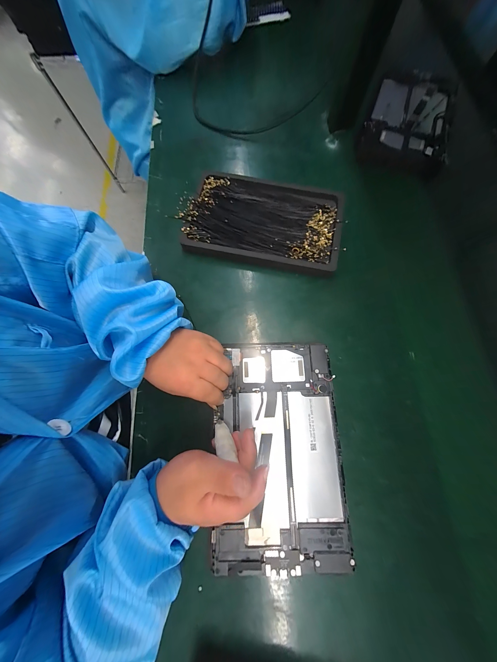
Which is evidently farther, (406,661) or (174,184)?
(174,184)

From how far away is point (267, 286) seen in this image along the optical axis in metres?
0.334

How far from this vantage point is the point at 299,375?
0.272 metres

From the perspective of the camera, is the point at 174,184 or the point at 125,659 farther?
the point at 174,184

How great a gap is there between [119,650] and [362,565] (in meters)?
0.245

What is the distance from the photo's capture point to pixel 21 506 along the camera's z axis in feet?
0.524

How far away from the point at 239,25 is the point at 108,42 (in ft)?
0.941

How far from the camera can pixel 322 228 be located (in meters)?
0.337

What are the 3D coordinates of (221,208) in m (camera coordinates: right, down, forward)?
(-0.045, -0.208, 0.354)

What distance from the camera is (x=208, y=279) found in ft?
1.111

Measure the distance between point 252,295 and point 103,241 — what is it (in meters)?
0.200

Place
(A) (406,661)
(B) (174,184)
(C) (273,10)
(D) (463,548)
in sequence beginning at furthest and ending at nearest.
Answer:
(C) (273,10) → (B) (174,184) → (D) (463,548) → (A) (406,661)

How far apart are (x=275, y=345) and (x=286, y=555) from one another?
22.5cm

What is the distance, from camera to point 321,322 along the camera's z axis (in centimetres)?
31.6

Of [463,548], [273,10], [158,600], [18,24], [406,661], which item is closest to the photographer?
[158,600]

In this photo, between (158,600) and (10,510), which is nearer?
(10,510)

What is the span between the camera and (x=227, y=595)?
0.234 m

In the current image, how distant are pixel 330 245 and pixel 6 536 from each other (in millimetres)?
451

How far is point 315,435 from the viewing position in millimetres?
252

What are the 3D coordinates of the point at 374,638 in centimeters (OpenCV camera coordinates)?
(13.2, 32.4, 22.1)

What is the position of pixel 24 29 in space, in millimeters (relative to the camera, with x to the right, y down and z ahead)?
(-820, -1104, 767)

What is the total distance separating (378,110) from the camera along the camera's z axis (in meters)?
0.411

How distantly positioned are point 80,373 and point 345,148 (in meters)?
0.580
